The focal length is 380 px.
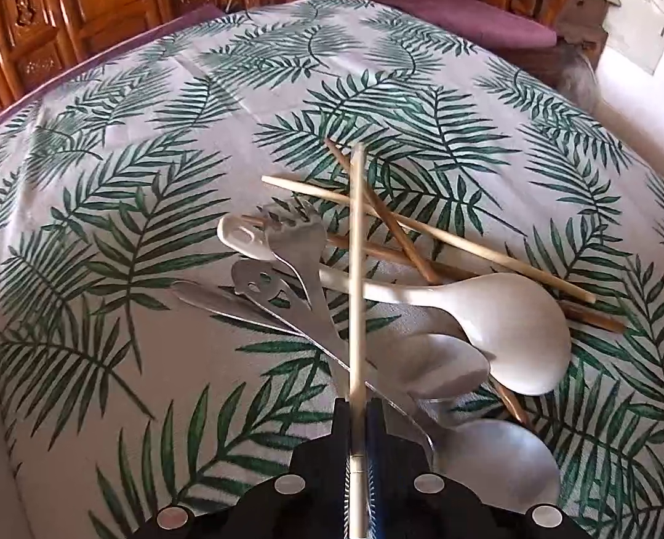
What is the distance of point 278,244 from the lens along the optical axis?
0.535ft

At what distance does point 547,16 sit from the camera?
813mm

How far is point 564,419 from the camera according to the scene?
0.419 ft

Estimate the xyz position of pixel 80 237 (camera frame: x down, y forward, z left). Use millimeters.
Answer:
(-24, 194, 154)

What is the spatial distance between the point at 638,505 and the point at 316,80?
1.174 feet

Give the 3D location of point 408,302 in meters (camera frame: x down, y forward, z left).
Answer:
(0.013, 0.155, -0.032)

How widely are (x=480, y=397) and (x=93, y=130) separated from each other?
35.4 centimetres

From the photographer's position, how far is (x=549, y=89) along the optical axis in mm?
314

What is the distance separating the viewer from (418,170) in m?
0.218

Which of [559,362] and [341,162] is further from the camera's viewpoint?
[341,162]

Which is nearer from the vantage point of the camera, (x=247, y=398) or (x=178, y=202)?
(x=247, y=398)

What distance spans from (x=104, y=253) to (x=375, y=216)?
151mm

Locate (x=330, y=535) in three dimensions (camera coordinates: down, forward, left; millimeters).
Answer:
(53, 63, 1)

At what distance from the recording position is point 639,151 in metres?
1.151

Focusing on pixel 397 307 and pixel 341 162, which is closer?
pixel 397 307

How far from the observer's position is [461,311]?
0.461 feet

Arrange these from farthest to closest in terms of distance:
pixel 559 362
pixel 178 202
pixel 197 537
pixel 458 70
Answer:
1. pixel 458 70
2. pixel 178 202
3. pixel 559 362
4. pixel 197 537

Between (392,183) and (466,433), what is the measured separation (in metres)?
0.141

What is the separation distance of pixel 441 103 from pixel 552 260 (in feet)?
0.520

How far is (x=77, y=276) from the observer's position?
17.8cm

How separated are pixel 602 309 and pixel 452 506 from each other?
15.2 cm

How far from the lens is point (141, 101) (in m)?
0.296

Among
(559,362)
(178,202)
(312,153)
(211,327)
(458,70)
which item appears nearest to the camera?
(559,362)
